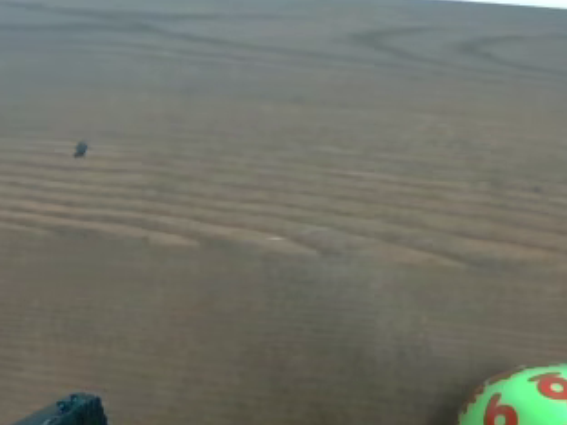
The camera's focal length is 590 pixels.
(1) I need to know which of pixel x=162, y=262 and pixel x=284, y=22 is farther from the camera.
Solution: Pixel x=284, y=22.
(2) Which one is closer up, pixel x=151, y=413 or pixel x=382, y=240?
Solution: Pixel x=151, y=413.
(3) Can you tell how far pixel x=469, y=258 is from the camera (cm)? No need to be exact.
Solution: 29 centimeters.
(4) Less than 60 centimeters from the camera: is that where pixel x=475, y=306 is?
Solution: Yes.
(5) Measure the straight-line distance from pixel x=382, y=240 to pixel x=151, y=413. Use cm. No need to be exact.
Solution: 14 centimeters.
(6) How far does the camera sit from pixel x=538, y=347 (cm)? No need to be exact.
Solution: 25 centimeters.
